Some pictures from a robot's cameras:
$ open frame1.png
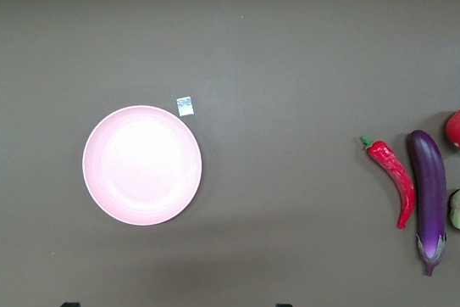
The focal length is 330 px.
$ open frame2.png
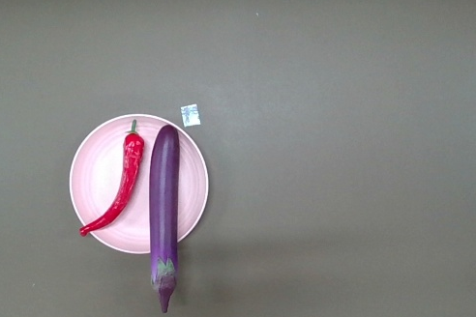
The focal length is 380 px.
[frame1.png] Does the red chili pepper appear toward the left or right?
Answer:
Right.
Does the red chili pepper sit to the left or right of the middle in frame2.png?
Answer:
Left.
